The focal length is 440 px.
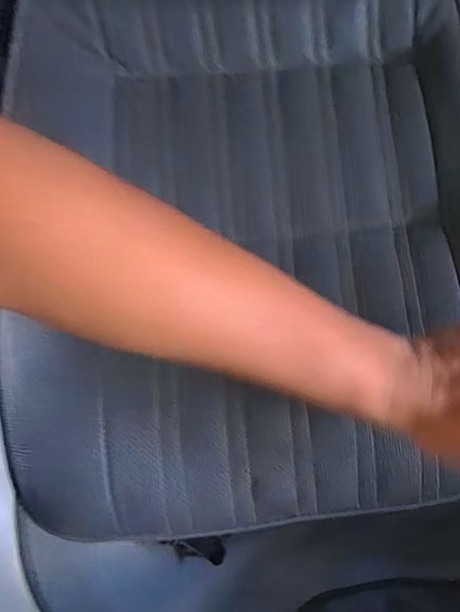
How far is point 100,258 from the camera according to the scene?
223 mm

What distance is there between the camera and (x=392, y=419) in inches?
9.45

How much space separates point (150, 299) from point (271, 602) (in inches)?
21.37

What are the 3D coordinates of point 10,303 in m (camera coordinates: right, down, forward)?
(-0.099, 0.005, 0.244)

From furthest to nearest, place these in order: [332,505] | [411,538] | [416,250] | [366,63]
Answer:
1. [411,538]
2. [366,63]
3. [416,250]
4. [332,505]

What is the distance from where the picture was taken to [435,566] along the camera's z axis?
526 mm

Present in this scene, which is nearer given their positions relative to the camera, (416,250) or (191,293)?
(191,293)

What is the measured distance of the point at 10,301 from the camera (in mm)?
242

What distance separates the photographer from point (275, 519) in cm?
33.5

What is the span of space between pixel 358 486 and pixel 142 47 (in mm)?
420

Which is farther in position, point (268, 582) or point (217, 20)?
point (268, 582)

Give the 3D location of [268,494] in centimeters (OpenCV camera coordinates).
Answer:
(3.4, 15.6, 33.5)

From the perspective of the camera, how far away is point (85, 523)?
34.2 centimetres

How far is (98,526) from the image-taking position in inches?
13.43

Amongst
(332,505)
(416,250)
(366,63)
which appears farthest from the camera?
(366,63)

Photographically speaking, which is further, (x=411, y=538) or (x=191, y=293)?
(x=411, y=538)

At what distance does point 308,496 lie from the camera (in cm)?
33.1

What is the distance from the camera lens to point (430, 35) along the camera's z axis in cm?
41.2

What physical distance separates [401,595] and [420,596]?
2.6 centimetres

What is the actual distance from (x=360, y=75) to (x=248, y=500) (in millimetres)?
386

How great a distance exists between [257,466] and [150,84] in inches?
14.03

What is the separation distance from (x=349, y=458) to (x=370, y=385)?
0.11 m

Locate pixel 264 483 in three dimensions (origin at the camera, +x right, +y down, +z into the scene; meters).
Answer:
(0.031, 0.147, 0.336)
